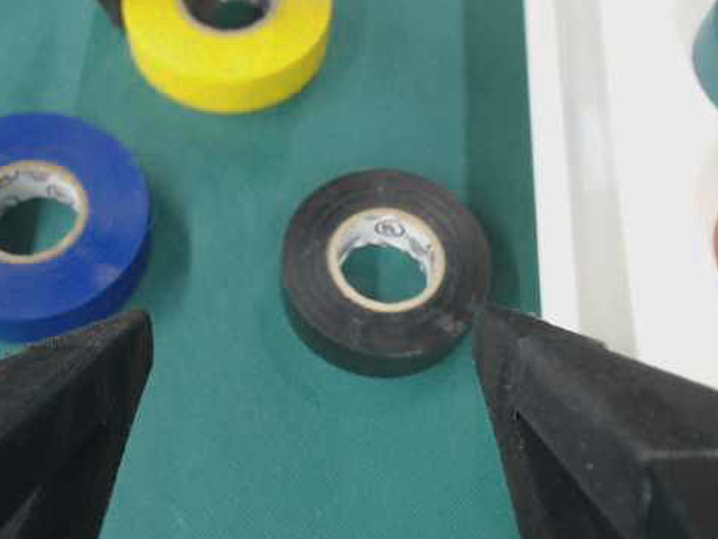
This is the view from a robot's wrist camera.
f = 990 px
real distance the spot at pixel (499, 427) to the spot at pixel (271, 130) ... 225mm.
less depth (the spot at pixel (417, 530) vs the spot at pixel (680, 512)) ... The spot at pixel (680, 512).
estimated 3D distance, the spot at pixel (187, 317) to the spot at pixel (417, 530) ... 97mm.
sensor-to-spot at pixel (451, 311) distance ... 302mm.
the spot at pixel (110, 87) depth ... 349mm.
